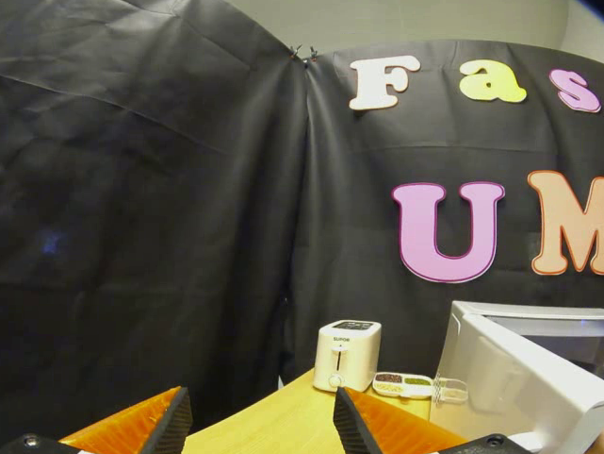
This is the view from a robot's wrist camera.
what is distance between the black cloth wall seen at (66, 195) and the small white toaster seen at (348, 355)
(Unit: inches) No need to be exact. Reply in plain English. The black cloth wall seen at (66, 195) and the small white toaster seen at (348, 355) sit about 24 in from each other.
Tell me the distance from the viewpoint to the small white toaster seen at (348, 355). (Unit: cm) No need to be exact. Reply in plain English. Relative to the camera, the small white toaster seen at (348, 355) sits at a depth of 56 cm.
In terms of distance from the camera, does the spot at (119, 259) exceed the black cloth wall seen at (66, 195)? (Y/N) Y
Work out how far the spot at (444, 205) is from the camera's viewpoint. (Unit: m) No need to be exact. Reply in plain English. Seen from the camera, the spot at (444, 205) lies at a depth of 0.78 m.
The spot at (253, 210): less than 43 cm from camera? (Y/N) N
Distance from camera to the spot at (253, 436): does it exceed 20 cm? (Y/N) Y
